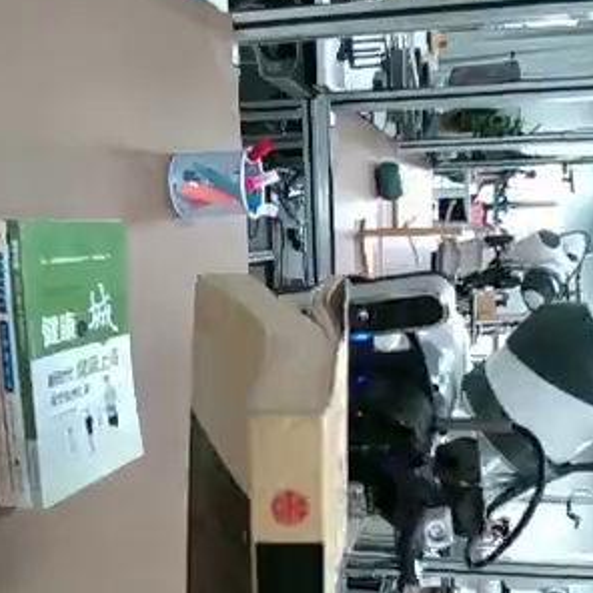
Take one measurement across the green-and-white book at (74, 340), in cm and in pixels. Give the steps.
Physical size ≈ 23.8 cm
Edge pixels: (66, 220), (85, 486)
Size in the image = √((85 − 66)² + (486 − 220)²) = 267 px
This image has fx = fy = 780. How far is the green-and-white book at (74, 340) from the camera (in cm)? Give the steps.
Distance from the camera = focal length × physical size / size in the image = 780 × 23.8 / 267 = 69.5 cm
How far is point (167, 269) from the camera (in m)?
0.963
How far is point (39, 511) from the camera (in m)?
0.710
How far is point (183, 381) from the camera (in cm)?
101.6
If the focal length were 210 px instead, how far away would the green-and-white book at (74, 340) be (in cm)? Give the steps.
Distance from the camera = focal length × physical size / size in the image = 210 × 23.8 / 267 = 18.7 cm
